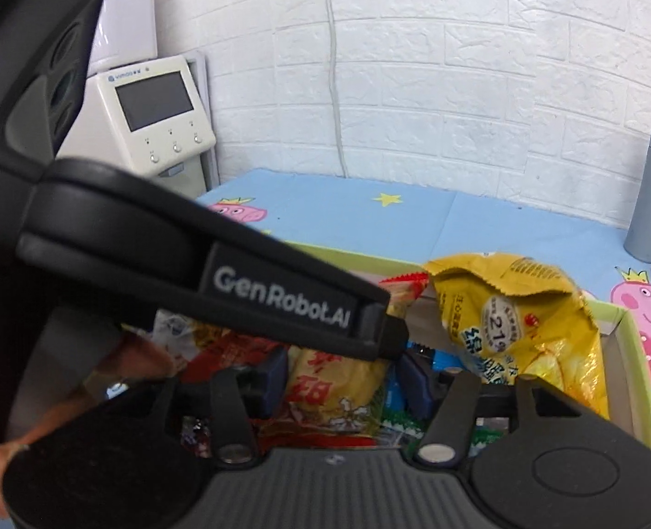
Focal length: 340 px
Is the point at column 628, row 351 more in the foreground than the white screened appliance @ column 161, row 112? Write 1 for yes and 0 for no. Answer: 1
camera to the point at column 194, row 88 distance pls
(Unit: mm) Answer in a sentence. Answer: From the viewpoint of this photo, the point at column 194, row 88 is 604 mm away.
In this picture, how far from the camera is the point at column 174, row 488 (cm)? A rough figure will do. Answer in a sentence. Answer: The point at column 174, row 488 lies at roughly 4 cm from the camera.
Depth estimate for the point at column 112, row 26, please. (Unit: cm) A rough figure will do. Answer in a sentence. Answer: The z-distance from the camera to the point at column 112, row 26 is 44 cm.
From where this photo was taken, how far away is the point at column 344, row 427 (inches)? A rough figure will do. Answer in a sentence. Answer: Along the camera's viewing axis, the point at column 344, row 427 is 5 in out.
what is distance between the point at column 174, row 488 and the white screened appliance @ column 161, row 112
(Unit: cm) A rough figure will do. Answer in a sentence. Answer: The distance of the point at column 174, row 488 from the white screened appliance @ column 161, row 112 is about 68 cm.
